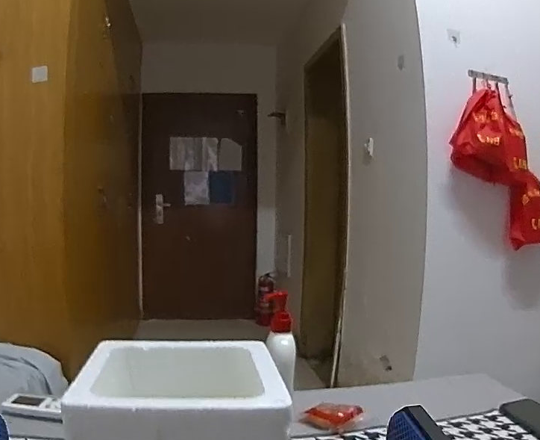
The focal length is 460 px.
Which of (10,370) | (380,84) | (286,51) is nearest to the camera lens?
(10,370)

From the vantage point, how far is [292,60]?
3.497 metres

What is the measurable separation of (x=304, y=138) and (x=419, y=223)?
1582 millimetres

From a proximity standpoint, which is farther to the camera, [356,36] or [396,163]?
[356,36]

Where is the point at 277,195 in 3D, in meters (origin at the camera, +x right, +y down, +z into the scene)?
(0.070, -0.214, 4.007)

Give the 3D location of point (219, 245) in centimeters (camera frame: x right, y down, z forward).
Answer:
(-44.4, 22.5, 405.1)

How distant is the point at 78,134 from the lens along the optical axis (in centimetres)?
166.1

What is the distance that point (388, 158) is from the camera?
1.882 m

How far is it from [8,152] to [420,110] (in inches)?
57.99

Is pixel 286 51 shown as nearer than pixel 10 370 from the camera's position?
No

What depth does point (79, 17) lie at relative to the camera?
5.110 ft

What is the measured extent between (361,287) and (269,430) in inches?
74.35

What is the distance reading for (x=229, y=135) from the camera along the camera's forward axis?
405.0 cm

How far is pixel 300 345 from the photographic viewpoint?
3108mm

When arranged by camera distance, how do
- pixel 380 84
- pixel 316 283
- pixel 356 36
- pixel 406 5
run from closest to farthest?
1. pixel 406 5
2. pixel 380 84
3. pixel 356 36
4. pixel 316 283

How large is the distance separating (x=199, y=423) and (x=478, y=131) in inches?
58.93

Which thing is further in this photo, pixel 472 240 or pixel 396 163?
pixel 396 163

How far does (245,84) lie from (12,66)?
284.1 centimetres

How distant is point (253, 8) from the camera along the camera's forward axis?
10.689 ft

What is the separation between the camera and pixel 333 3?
2.481m

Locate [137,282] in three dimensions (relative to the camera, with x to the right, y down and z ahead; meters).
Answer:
(-1.083, 0.503, 3.637)

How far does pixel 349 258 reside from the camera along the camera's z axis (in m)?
2.326

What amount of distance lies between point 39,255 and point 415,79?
150.5 centimetres
